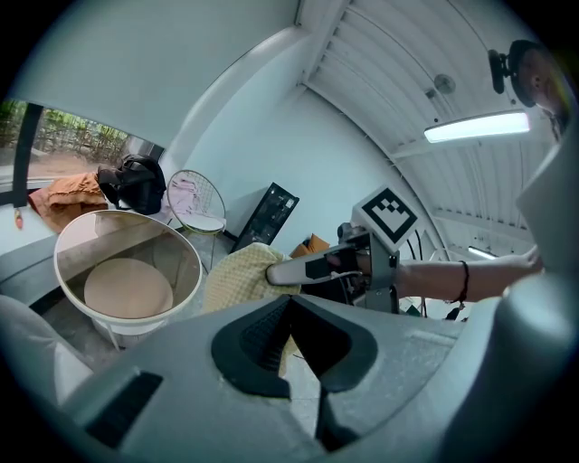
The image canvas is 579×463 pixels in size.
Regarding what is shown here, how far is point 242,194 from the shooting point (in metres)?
1.902

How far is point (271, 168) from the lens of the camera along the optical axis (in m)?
1.881

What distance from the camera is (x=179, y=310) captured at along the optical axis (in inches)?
13.22

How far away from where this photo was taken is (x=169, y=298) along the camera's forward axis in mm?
540

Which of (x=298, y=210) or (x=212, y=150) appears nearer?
(x=212, y=150)

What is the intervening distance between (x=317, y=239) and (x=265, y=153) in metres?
1.519

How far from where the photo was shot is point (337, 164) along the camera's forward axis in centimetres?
201.3

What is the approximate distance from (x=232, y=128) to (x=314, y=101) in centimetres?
157.4

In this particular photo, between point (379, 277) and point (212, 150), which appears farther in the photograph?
point (212, 150)

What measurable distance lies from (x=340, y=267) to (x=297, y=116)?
2371 mm

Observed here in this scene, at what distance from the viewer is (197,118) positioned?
74.7 centimetres

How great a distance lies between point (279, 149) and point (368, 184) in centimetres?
164.0

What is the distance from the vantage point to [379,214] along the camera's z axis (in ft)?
0.446

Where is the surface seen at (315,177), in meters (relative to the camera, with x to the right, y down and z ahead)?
(0.393, -0.774, 2.009)

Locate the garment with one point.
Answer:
(237, 276)

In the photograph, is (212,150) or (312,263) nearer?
(312,263)

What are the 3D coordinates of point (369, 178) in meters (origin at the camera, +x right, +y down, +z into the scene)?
(1.419, -0.879, 2.150)

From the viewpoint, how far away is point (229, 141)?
3.953ft
